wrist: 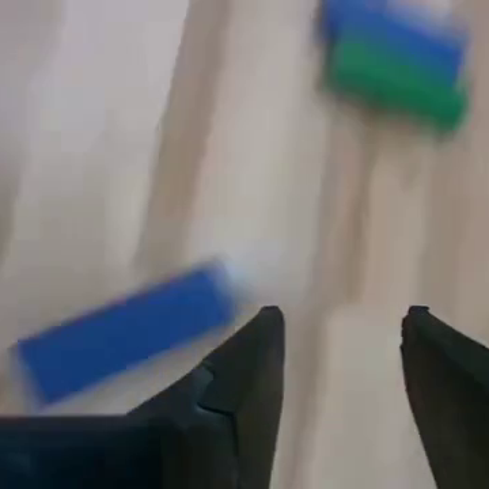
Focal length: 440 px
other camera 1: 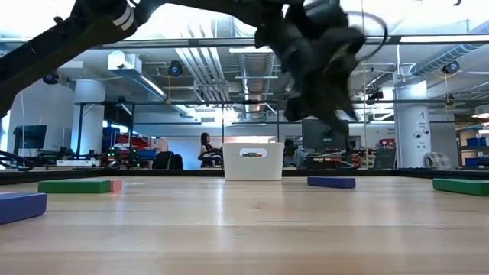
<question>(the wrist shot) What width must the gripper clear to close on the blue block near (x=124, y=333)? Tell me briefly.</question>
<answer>Around 1.0 in across.</answer>
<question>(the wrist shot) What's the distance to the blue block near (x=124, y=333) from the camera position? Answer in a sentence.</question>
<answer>The depth is 6.6 in.</answer>
